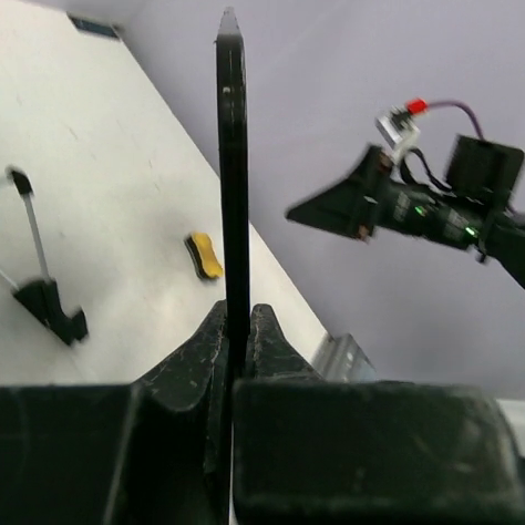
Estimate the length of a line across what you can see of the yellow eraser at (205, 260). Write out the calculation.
Actual size ≈ 7.4 cm
Edge pixels: (194, 232), (212, 278)
Apparent size = √((212 - 194)² + (278 - 232)²) = 49 px
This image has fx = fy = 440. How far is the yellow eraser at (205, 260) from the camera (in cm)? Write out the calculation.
Distance from the camera = focal length · actual size / apparent size = 440 · 7.4 / 49 = 66.4 cm
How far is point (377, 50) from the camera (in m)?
0.704
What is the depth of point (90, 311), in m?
0.442
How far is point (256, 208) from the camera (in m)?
0.859
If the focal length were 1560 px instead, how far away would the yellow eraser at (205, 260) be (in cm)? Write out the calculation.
Distance from the camera = focal length · actual size / apparent size = 1560 · 7.4 / 49 = 235.6 cm
